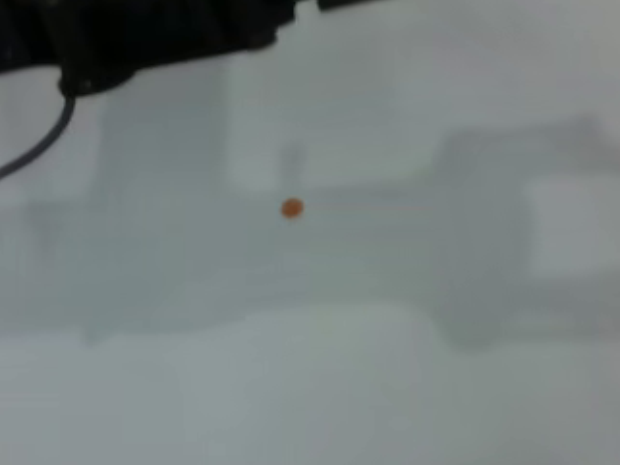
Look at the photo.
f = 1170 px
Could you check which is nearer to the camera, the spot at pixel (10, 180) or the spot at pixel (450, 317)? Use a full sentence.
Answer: Looking at the spot at pixel (10, 180) and the spot at pixel (450, 317), the camera sits closer to the spot at pixel (450, 317).
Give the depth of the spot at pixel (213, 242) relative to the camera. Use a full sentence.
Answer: The camera is separated from the spot at pixel (213, 242) by 0.434 meters.
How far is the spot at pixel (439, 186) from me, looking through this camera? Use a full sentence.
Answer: The spot at pixel (439, 186) lies at roughly 0.425 meters from the camera.
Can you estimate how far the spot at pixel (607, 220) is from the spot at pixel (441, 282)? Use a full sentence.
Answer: The 3D distance between the spot at pixel (441, 282) and the spot at pixel (607, 220) comes to 0.060 meters.
